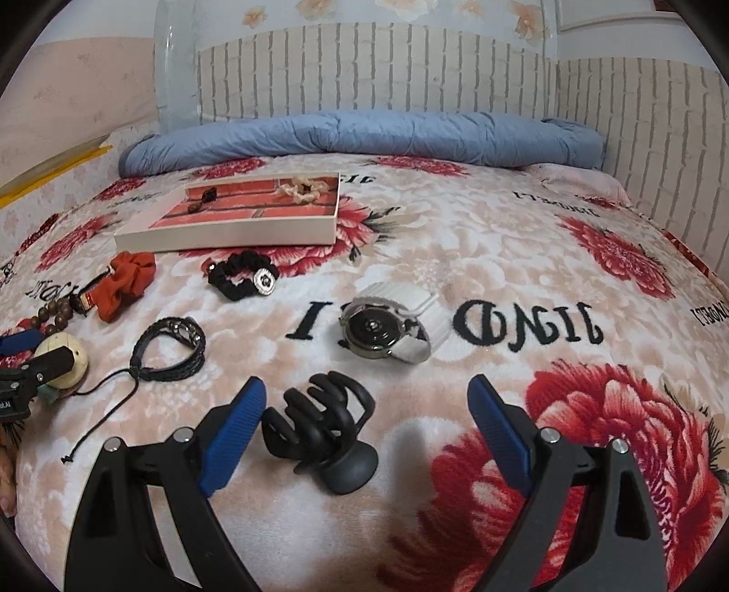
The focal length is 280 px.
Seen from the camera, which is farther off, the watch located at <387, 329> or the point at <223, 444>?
the watch located at <387, 329>
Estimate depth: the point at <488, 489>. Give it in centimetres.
10.0 centimetres
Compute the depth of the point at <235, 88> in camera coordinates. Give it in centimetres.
98.7 centimetres
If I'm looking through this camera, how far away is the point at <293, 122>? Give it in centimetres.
79.6 centimetres
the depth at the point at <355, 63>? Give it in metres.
0.941 metres
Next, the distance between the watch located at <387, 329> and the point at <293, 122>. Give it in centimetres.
89.8 centimetres
